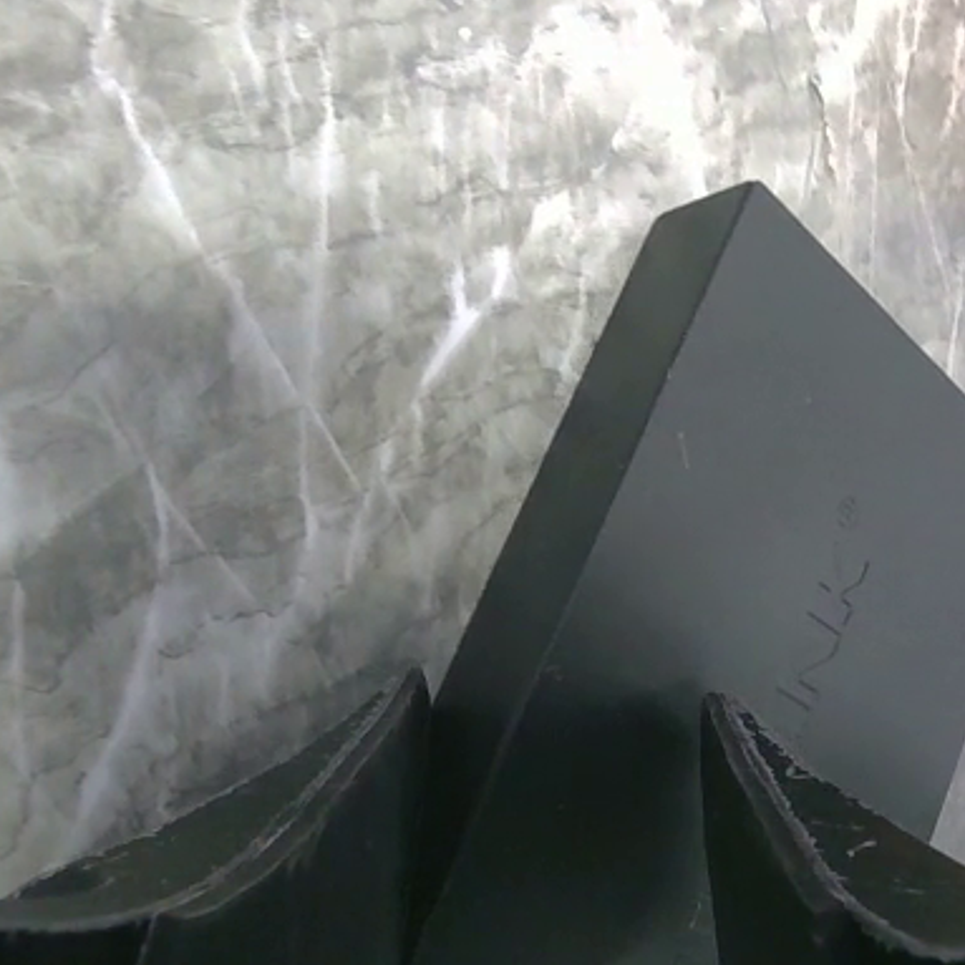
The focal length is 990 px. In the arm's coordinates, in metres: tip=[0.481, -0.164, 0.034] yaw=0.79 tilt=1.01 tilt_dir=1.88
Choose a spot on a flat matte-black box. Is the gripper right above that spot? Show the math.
Flat matte-black box: pixel (815, 563)
Going straight down, the gripper lands at: (569, 713)
Offset right in the image ≈ 0.043 m
Offset up in the image ≈ 0.023 m
Image right, in the arm's axes = (cos(yaw), sin(yaw)) = (cos(0.79), sin(0.79)) = (0.704, 0.710)
Image up, in the arm's axes = (-sin(yaw), cos(yaw)) = (-0.710, 0.704)
Move = offset right * image right + offset up * image up = 0.043 * (0.704, 0.710) + 0.023 * (-0.710, 0.704) = (0.014, 0.047) m
Target = tip + move = (0.481, -0.164) + (0.014, 0.047) = (0.495, -0.117) m
Length of the move = sqrt(0.014^2 + 0.047^2) = 0.049 m
Lined up (within 0.02 m)? 0.049 >= 0.02, so no
